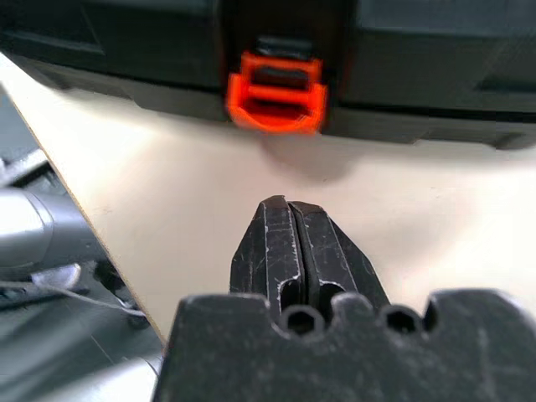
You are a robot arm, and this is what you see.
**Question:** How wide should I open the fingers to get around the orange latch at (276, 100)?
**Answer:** 0.030 m.

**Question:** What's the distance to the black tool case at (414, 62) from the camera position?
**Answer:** 0.090 m.

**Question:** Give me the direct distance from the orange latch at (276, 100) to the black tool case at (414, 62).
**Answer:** 0.040 m.

